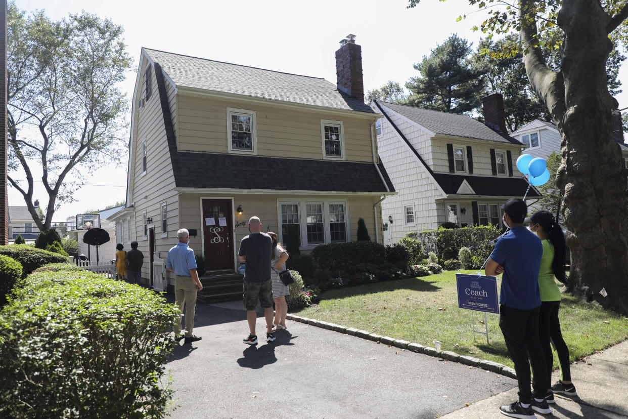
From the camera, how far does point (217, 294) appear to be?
1189 cm

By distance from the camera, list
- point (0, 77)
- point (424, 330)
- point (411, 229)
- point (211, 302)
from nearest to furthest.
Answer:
point (424, 330) < point (211, 302) < point (0, 77) < point (411, 229)

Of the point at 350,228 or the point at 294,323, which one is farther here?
the point at 350,228

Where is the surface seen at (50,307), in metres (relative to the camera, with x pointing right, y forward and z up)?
(-2.19, 3.37, -0.81)

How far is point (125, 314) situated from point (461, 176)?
20.7 m

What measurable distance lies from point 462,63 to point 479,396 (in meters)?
43.7

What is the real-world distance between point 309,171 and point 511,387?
37.2 ft

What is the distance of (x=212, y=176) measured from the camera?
12938 millimetres

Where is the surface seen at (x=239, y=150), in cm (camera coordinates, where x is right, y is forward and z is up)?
(-259, 1407, 205)

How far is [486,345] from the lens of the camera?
231 inches

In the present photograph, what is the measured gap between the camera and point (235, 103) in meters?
14.2

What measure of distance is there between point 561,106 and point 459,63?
35.5 m

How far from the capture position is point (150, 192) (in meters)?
16.0

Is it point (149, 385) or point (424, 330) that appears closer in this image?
point (149, 385)

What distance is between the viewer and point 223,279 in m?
12.5

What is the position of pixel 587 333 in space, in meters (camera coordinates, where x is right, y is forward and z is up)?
(4.33, 6.40, -1.96)

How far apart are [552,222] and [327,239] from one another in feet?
36.6

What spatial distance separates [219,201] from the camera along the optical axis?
528 inches

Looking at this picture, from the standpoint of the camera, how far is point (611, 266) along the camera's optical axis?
27.0 ft

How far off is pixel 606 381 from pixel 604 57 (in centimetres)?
722

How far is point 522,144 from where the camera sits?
24297 mm

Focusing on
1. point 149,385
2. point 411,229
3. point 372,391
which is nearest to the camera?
point 149,385

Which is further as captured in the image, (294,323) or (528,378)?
(294,323)
